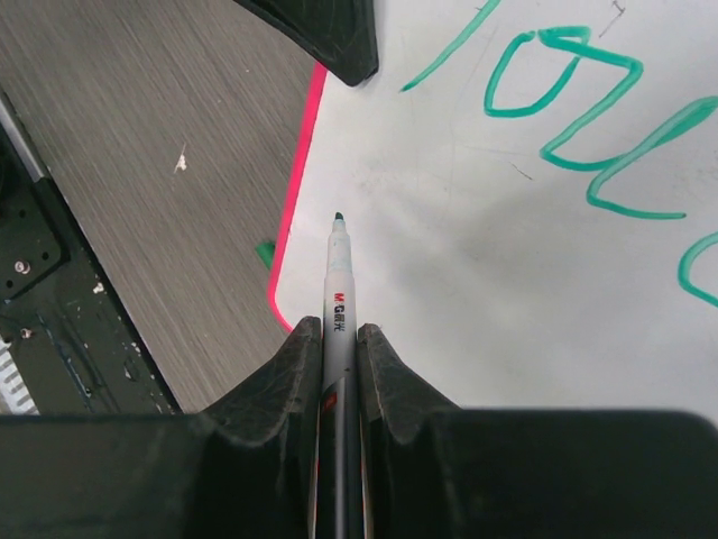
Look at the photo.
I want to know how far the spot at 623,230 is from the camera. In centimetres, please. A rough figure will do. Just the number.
15
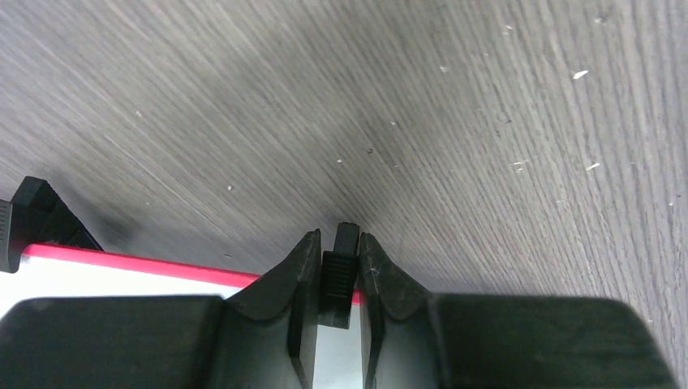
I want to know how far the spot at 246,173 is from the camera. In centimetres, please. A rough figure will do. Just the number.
14
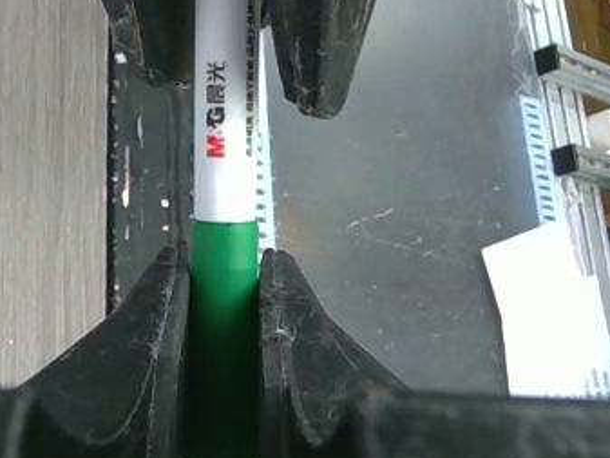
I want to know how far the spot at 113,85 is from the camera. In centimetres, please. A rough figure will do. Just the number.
50
